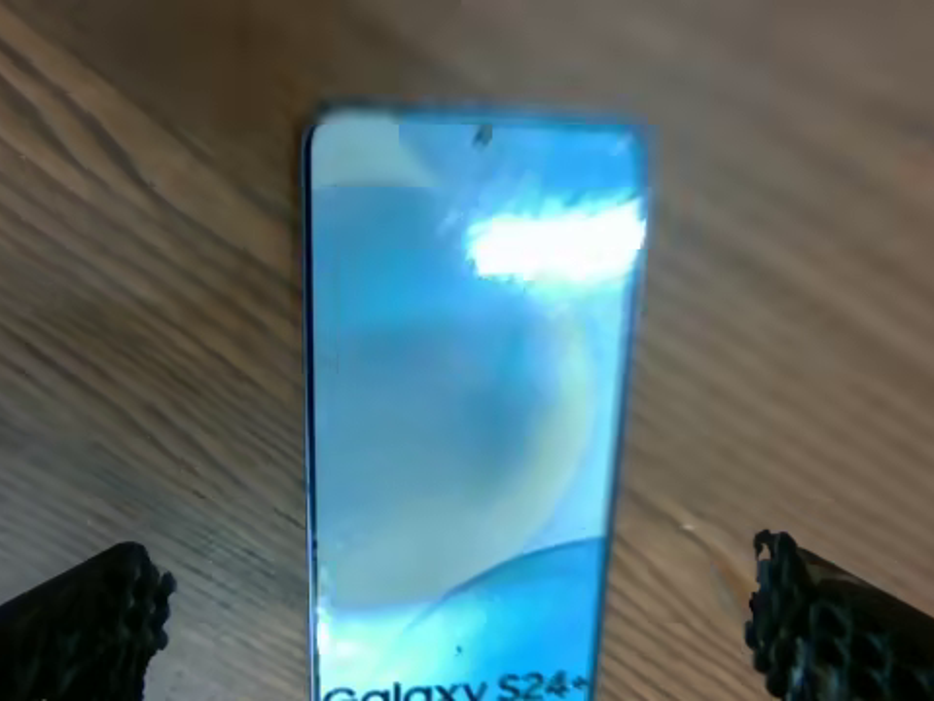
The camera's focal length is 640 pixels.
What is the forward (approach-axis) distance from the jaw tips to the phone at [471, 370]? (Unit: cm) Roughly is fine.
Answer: 6
